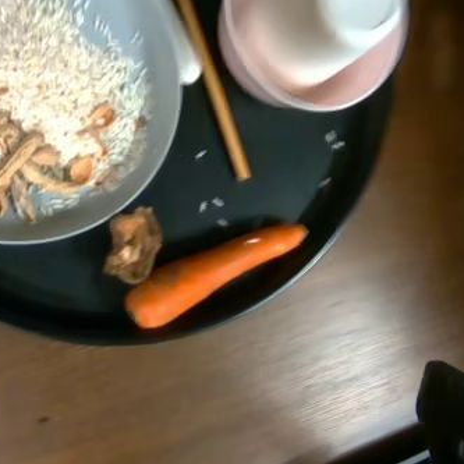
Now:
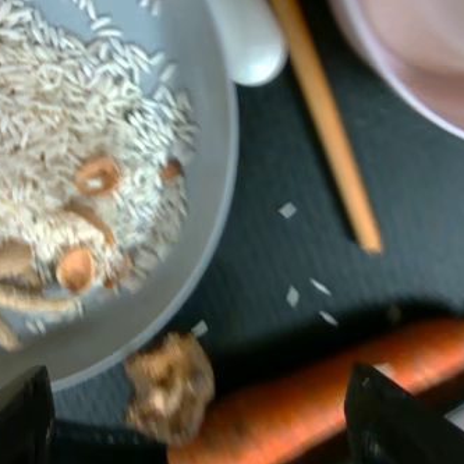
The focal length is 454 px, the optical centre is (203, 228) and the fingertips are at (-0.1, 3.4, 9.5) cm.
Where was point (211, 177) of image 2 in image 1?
[162, 128]
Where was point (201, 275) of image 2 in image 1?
[154, 180]
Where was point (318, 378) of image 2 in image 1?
[220, 249]
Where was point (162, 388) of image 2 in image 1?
[129, 245]
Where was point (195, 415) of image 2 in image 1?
[148, 264]
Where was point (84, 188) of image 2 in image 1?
[94, 123]
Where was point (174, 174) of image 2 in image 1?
[142, 125]
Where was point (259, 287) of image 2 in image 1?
[184, 203]
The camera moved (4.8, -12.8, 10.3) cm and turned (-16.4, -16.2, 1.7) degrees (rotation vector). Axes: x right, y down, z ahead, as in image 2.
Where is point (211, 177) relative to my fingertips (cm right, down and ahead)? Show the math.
Match in image 1: (162, 128)
Lens distortion: small
With the camera's turn undone = (162, 128) rotated by (16.4, 16.2, -1.7) degrees = (290, -26)
Shift in y = -26 − 177 = -203 px
Pixels from centre = -26 − 228 = -254 px
Depth = (focal length × move down − pixels from centre × move ahead) / shift = (454 × (-12.8) − (-254) × 10.3) / (-203) = (-5811.2 − (-2616.2)) / (-203) = -3195 / (-203) = 15.7 cm
Right of the camera = (x − centre x) × depth / focal length = (211 − 203) × 15.7 / 454 = 0.3 cm
Down from the camera = (y − centre y) × depth / focal length = (177 − 228) × 15.7 / 454 = -1.8 cm
Offset = (right, down, depth) − fingertips = (0.3, -1.8, 15.7) − (-0.1, 3.4, 9.5) = (0.4, -5.2, 6.2) cm
Between the fingers? no
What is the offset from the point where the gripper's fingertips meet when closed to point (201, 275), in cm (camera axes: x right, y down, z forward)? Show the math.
Match in image 1: (154, 180)
Lens distortion: small
With the camera's turn undone = (154, 180) rotated by (16.4, 16.2, -1.7) degrees = (282, 38)
Shift in y = 38 − 275 = -237 px
Pixels from centre = 38 − 228 = -190 px
Depth = (focal length × move down − pixels from centre × move ahead) / shift = (454 × (-12.8) − (-190) × 10.3) / (-237) = (-5811.2 − (-1957)) / (-237) = -3854.2 / (-237) = 16.3 cm
Right of the camera = (x − centre x) × depth / focal length = (201 − 203) × 16.3 / 454 = -0.1 cm
Down from the camera = (y − centre y) × depth / focal length = (275 − 228) × 16.3 / 454 = 1.7 cm
Offset = (right, down, depth) − fingertips = (-0.1, 1.7, 16.3) − (-0.1, 3.4, 9.5) = (0.0, -1.7, 6.8) cm
Between the fingers? no
